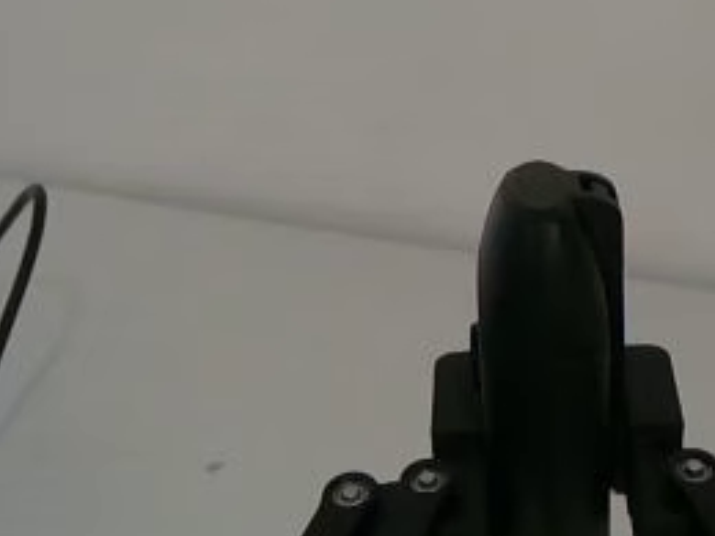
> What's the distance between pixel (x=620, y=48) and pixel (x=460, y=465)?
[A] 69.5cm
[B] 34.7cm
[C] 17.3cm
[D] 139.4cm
B
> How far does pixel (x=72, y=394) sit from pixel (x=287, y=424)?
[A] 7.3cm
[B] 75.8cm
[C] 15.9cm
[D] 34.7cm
A
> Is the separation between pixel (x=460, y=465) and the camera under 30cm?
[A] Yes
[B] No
A
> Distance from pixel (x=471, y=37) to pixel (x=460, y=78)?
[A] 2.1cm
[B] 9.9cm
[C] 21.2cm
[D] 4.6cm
A
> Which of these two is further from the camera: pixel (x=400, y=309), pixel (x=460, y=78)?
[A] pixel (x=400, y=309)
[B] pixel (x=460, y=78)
B
